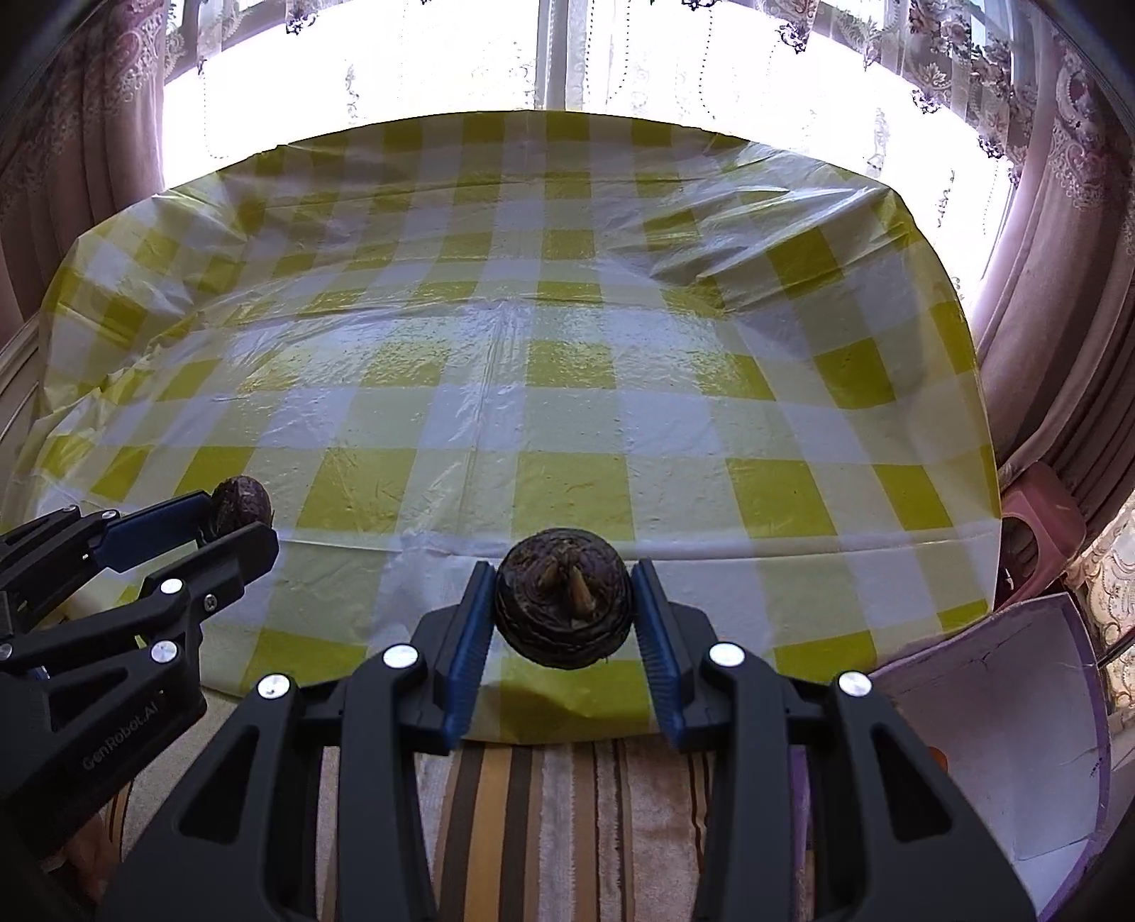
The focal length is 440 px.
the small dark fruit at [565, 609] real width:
0.035 m.
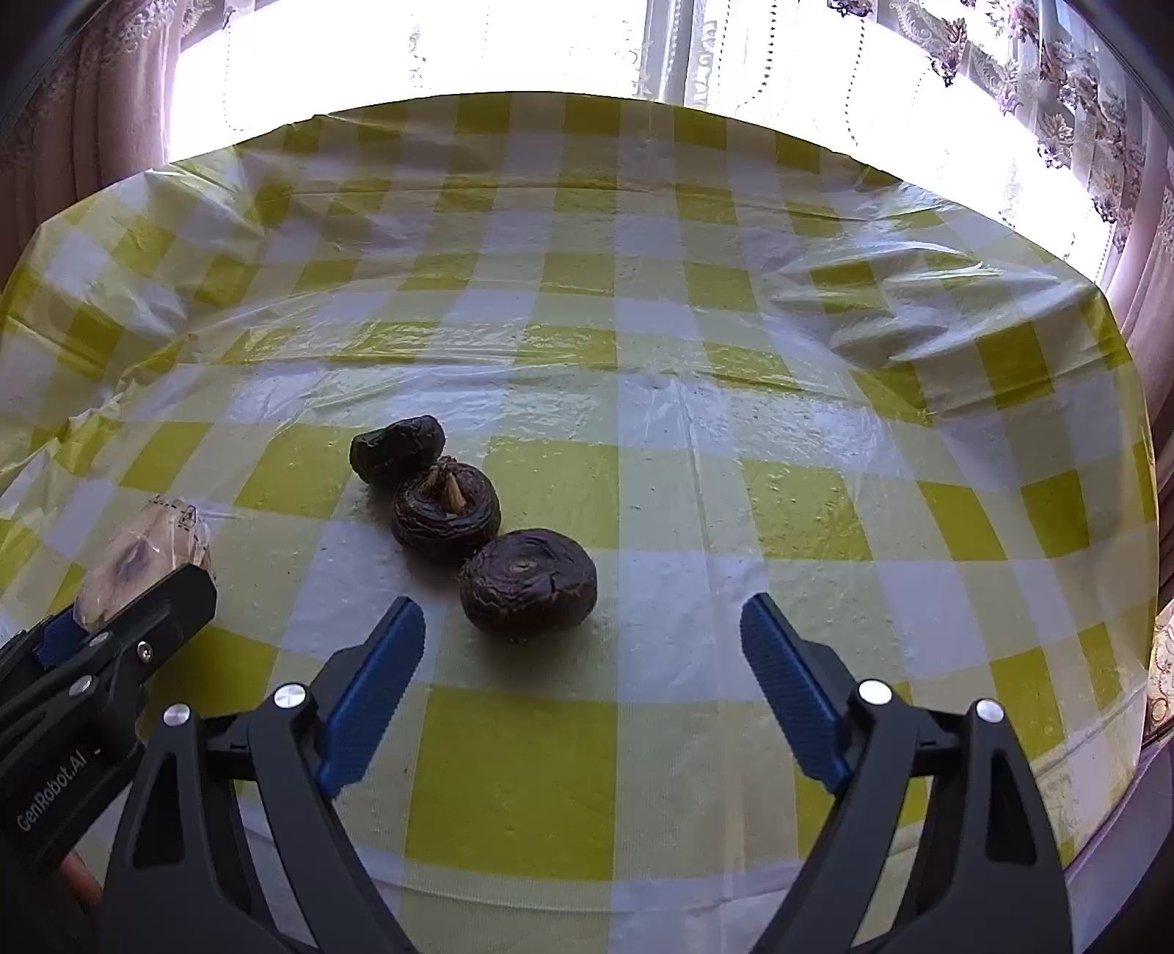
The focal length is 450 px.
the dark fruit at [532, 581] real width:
0.040 m.
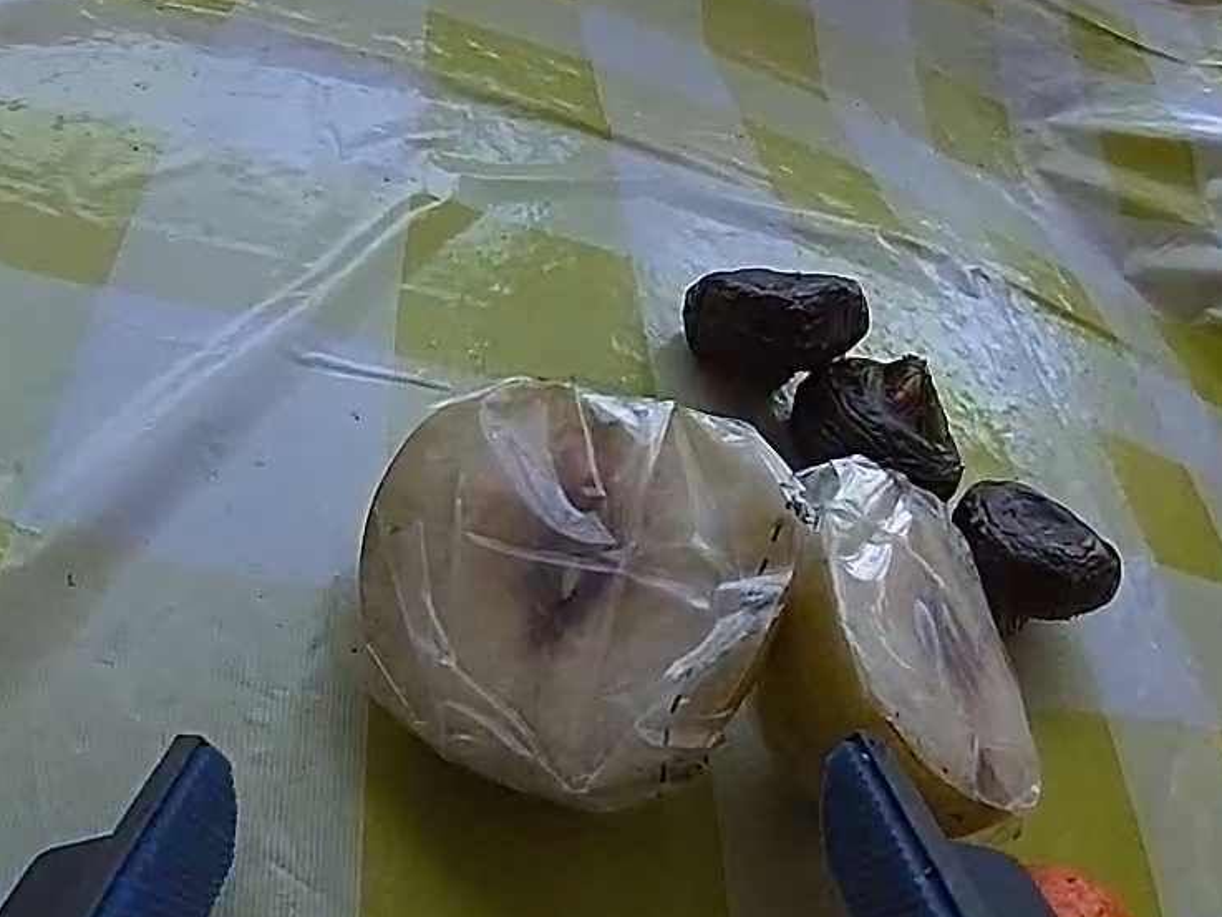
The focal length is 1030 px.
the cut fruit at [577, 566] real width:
0.058 m.
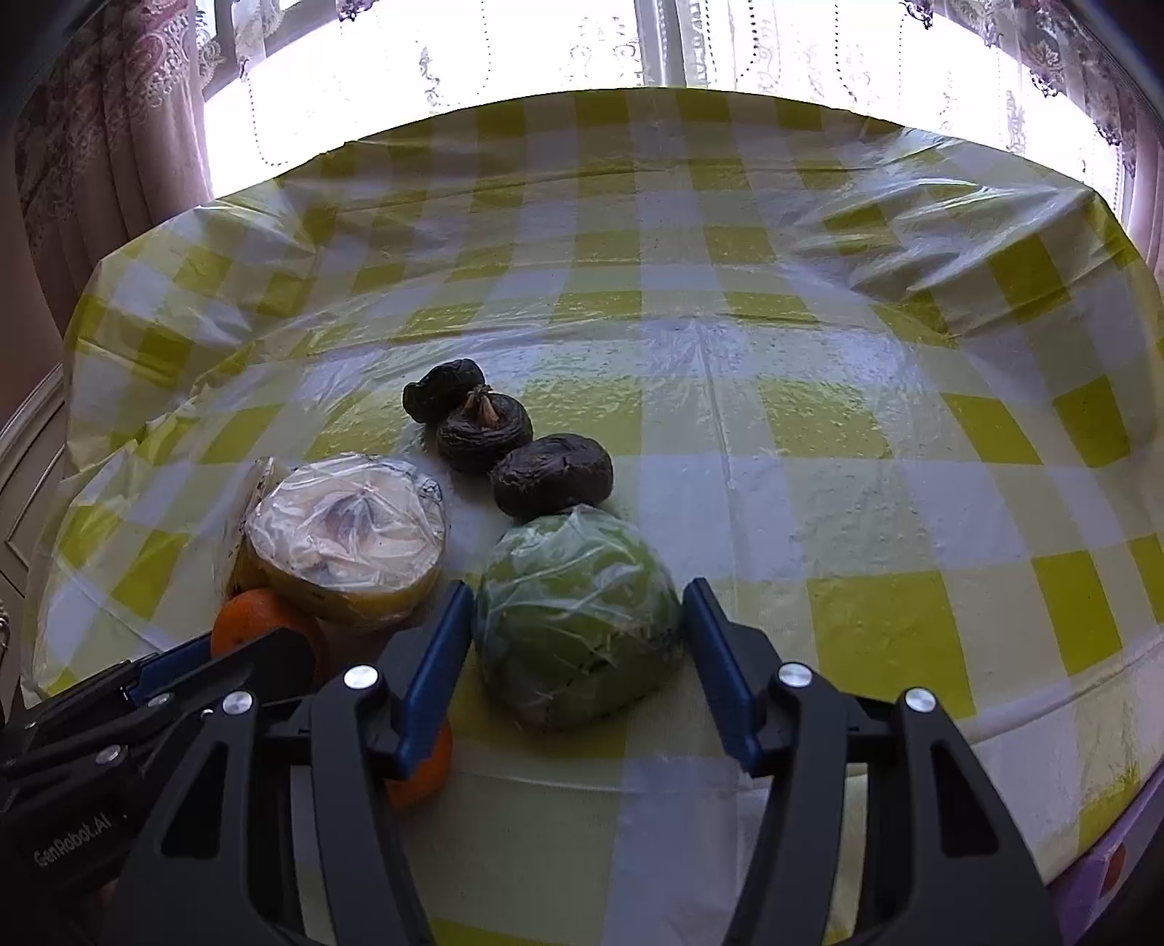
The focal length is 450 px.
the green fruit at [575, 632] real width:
0.053 m.
